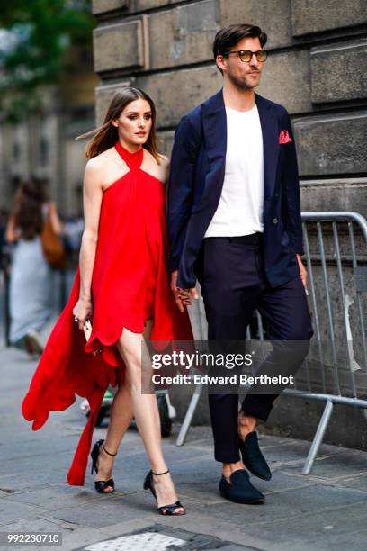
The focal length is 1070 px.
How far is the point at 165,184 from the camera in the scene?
4.99m

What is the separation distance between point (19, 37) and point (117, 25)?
20.2m

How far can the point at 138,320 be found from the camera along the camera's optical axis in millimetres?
4805

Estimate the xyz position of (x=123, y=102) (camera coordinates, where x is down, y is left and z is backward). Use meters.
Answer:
(-0.79, 0.27, -4.85)

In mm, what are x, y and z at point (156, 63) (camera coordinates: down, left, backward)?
(-1436, 186, -7227)

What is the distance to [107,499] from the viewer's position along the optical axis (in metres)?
4.98

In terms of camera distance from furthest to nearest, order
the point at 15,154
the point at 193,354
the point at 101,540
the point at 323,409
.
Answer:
1. the point at 15,154
2. the point at 323,409
3. the point at 193,354
4. the point at 101,540

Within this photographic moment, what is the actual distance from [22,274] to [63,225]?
78.1ft

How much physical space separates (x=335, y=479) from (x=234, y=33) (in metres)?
2.19

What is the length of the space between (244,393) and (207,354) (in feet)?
4.27

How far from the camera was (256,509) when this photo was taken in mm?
4680

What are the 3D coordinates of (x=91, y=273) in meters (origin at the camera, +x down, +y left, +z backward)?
(-0.01, 0.42, -4.89)

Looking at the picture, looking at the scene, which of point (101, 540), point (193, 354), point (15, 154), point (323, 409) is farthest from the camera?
point (15, 154)

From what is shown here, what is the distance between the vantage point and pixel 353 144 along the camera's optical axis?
591cm

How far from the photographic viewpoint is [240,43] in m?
4.69

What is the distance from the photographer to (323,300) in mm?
6043

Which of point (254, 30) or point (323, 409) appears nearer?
point (254, 30)

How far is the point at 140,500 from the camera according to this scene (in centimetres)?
494

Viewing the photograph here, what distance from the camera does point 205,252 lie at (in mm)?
4816

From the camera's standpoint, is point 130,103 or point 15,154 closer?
point 130,103

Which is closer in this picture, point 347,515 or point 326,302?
point 347,515

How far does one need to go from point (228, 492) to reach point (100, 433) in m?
2.06

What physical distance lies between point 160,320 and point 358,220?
46.8 inches
